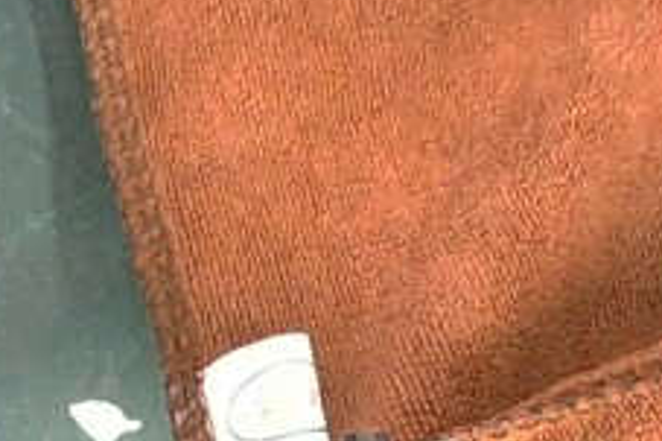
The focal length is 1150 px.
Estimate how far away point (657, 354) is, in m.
0.193
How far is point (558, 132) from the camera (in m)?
0.213
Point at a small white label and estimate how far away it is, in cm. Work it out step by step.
Pixel: (269, 416)
Edge pixels: (214, 436), (323, 412)
Span in the image = √((323 - 214)² + (436 - 412)²) = 112 px
Real span ≈ 1.9 cm
Depth = focal length · real span / span in the image = 1150 · 1.9 / 112 = 19.5 cm
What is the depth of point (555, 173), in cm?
21.4
